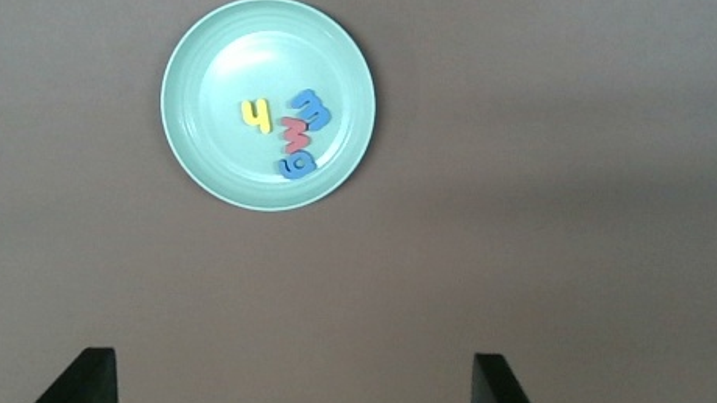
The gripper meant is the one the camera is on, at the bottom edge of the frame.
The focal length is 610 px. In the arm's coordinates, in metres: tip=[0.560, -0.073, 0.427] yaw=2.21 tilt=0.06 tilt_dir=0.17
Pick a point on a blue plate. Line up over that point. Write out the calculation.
Blue plate: pixel (268, 87)
Where the gripper would land: (336, 157)
Error right in the picture: about -0.063 m
Error up in the picture: about 0.067 m
Picture right, in the arm's axes = (cos(yaw), sin(yaw)) = (cos(2.21), sin(2.21)) = (-0.597, 0.803)
Picture up, in the arm's axes = (-sin(yaw), cos(yaw)) = (-0.803, -0.597)
Move = error right * picture right + error up * picture up = -0.063 * (-0.597, 0.803) + 0.067 * (-0.803, -0.597) = (-0.016, -0.091) m
Goal = tip + move = (0.560, -0.073) + (-0.016, -0.091) = (0.544, -0.164) m
Length of the move = sqrt((-0.016)^2 + (-0.091)^2) = 0.092 m
Lined up to begin with (within 0.02 m)? 0.092 >= 0.02, so no
